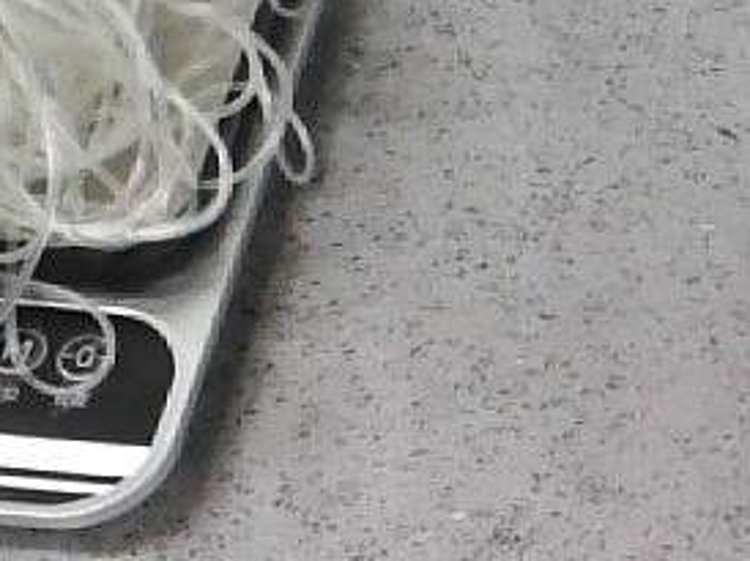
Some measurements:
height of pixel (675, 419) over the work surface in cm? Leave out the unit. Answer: 0.0
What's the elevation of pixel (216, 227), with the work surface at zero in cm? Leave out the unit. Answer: 2.3
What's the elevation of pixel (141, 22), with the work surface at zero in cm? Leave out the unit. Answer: 4.1
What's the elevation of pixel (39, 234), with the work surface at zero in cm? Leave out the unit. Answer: 3.6
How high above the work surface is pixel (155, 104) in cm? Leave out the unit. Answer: 3.7
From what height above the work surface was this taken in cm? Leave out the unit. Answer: 25.2
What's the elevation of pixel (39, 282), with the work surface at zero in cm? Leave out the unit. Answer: 2.5
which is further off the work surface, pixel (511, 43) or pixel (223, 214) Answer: pixel (223, 214)
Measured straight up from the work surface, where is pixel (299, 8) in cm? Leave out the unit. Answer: 2.2
